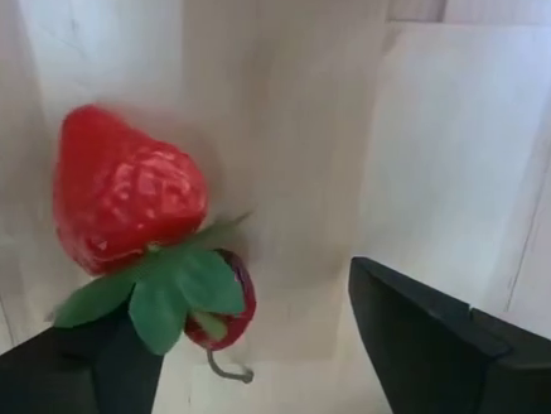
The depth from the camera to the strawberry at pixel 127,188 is 0.078 m.
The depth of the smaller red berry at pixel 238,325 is 0.099 m.
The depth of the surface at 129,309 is 0.073 m.
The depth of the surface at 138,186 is 0.079 m.
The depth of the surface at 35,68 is 0.084 m.
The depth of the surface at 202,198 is 0.089 m.
